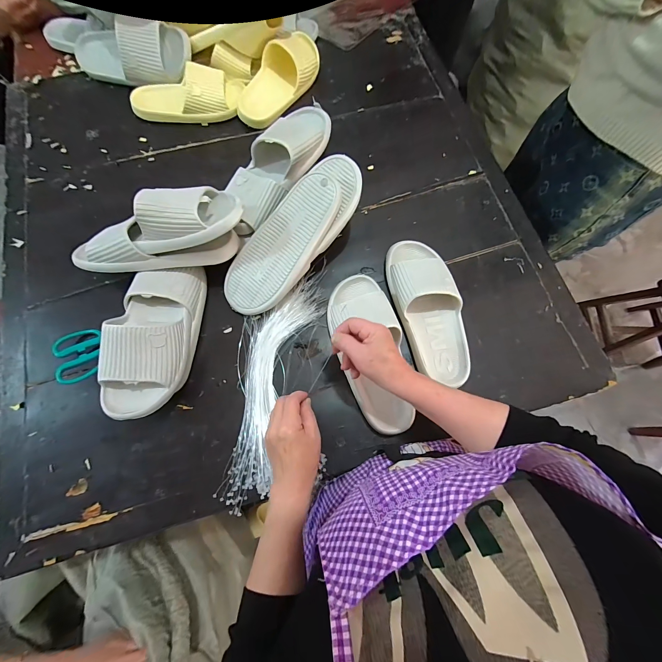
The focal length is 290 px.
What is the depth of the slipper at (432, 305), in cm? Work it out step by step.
Edges: (406, 240), (459, 388)
Real size parallel to the image plane ≈ 25.9 cm
Size in the image = √((459 - 406)² + (388 - 240)²) = 157 px
Distance = focal length · real size / size in the image = 290 · 25.9 / 157 = 47.8 cm
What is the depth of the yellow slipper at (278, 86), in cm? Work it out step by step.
Edges: (305, 33), (255, 129)
Real size parallel to the image plane ≈ 23.3 cm
Size in the image = √((305 - 255)² + (129 - 33)²) = 108 px
Distance = focal length · real size / size in the image = 290 · 23.3 / 108 = 62.6 cm
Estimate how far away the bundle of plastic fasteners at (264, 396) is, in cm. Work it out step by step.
Edges: (302, 279), (230, 513)
Real size parallel to the image plane ≈ 39.4 cm
Size in the image = √((302 - 230)² + (513 - 279)²) = 245 px
Distance = focal length · real size / size in the image = 290 · 39.4 / 245 = 46.6 cm
